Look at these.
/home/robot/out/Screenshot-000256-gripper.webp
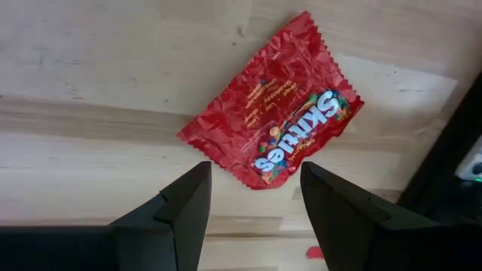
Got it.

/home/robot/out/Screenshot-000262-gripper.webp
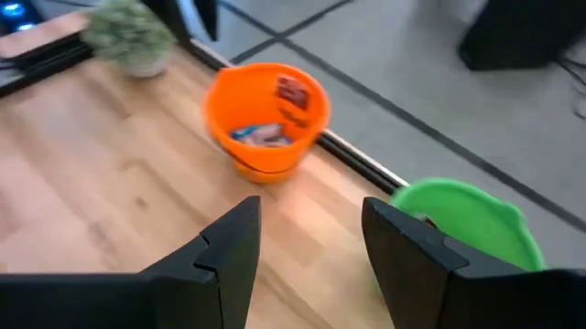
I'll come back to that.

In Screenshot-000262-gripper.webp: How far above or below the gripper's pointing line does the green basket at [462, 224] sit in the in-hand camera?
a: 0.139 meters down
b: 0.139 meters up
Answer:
a
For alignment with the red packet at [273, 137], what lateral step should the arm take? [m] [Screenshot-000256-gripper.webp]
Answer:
0.007 meters right
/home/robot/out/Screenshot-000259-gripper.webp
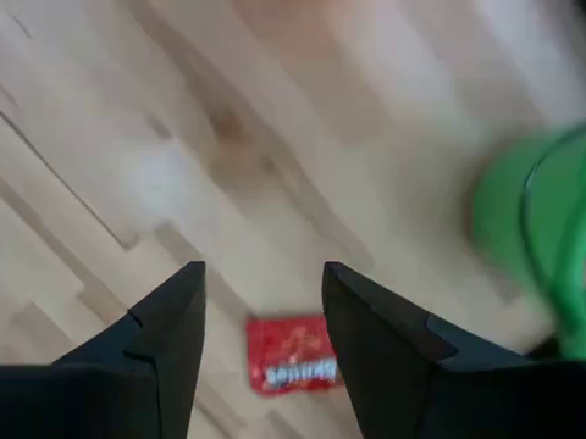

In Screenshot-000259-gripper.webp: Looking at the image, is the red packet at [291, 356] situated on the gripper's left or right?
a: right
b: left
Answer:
a
